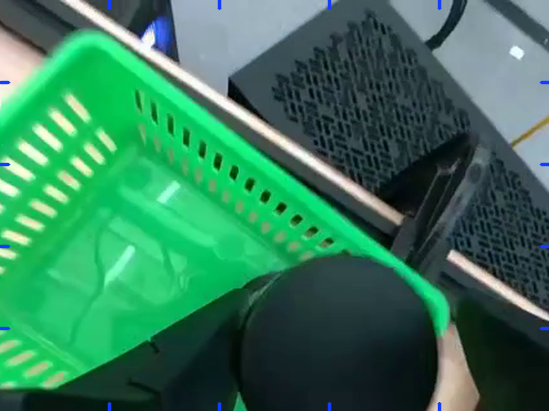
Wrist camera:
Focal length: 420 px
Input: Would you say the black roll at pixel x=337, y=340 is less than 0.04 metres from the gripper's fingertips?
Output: Yes
